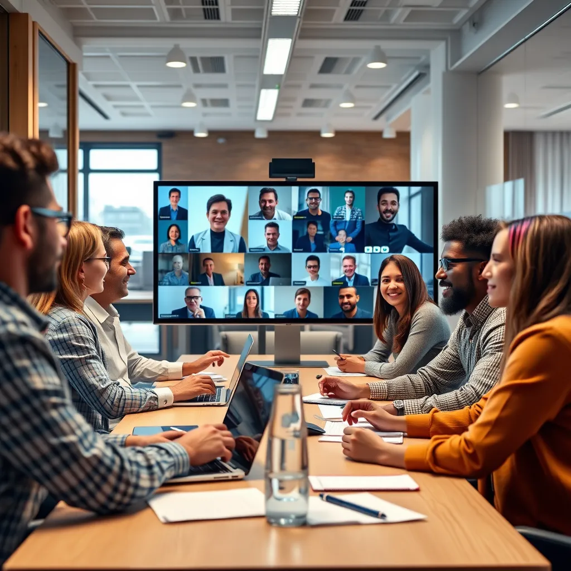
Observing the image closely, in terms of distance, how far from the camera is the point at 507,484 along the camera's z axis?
1460 mm

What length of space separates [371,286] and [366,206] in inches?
13.8

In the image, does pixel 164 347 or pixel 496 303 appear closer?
pixel 496 303

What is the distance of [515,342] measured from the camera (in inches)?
54.6

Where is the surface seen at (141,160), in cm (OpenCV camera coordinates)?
(-206, -179, 989)

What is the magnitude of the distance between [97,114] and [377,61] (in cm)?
448

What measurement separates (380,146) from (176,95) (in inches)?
133

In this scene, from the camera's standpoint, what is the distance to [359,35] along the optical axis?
17.8 ft

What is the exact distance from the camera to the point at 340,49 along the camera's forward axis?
19.1ft

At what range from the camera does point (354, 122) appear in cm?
912

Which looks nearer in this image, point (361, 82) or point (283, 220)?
point (283, 220)

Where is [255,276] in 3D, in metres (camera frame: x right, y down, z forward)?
(-0.13, -0.04, 2.96)

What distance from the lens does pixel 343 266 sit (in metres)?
2.98

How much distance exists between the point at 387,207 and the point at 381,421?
1470mm

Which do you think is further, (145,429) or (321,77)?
(321,77)

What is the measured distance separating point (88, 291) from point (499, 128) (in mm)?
4076

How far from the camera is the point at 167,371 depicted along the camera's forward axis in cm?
273

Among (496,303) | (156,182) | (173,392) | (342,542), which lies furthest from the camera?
(156,182)

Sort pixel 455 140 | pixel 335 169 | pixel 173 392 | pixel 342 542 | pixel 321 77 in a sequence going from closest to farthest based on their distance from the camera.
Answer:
1. pixel 342 542
2. pixel 173 392
3. pixel 455 140
4. pixel 321 77
5. pixel 335 169

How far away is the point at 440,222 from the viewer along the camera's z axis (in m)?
5.62

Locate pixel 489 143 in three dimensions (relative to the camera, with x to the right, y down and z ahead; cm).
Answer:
(164, -115, 554)

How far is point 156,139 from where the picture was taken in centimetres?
977

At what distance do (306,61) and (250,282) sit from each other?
12.7ft
